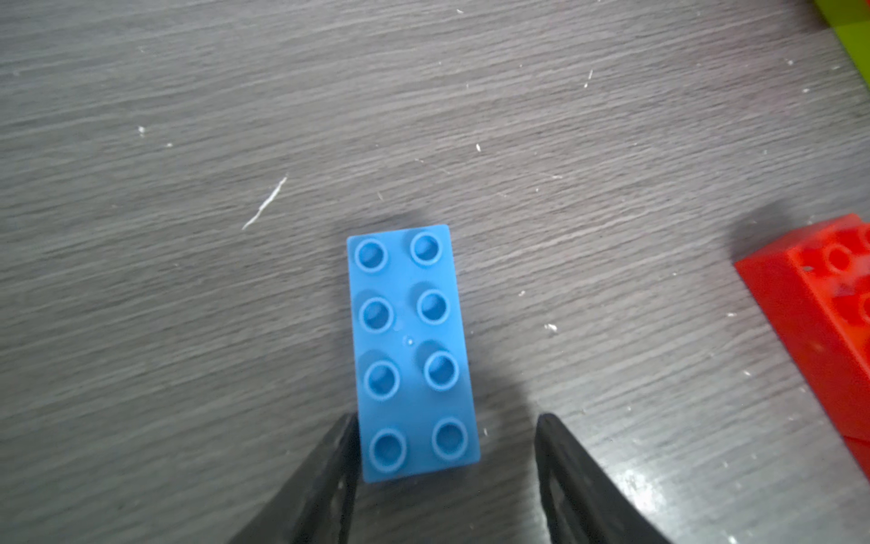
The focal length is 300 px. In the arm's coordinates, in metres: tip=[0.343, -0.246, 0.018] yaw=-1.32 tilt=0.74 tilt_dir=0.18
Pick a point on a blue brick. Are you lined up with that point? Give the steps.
Blue brick: pixel (418, 425)
Where the gripper would land, going straight down: (442, 433)
Offset right in the image ~ -0.007 m
Offset up in the image ~ 0.006 m
Image right, in the arm's axes = (cos(yaw), sin(yaw)) = (cos(-1.32), sin(-1.32)) = (0.248, -0.969)
Image up, in the arm's axes = (-sin(yaw), cos(yaw)) = (0.969, 0.248)
Move = offset right * image right + offset up * image up = -0.007 * (0.248, -0.969) + 0.006 * (0.969, 0.248) = (0.004, 0.008) m
Goal = tip + move = (0.343, -0.246) + (0.004, 0.008) = (0.347, -0.238) m
Distance to move = sqrt(0.004**2 + 0.008**2) = 0.009 m
Lined up (within 0.02 m)? 0.009 < 0.02, so yes
